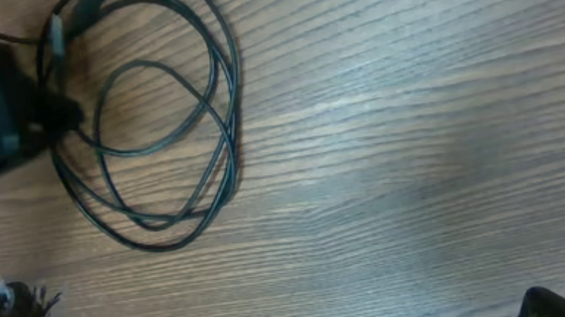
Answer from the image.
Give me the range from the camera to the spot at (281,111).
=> 13.9 inches
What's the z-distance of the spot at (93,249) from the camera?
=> 16.2 inches
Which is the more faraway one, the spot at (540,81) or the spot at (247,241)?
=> The spot at (247,241)
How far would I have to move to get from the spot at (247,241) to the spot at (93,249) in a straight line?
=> 5.5 inches
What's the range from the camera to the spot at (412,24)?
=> 12.6 inches
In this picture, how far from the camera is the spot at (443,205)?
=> 13.0 inches
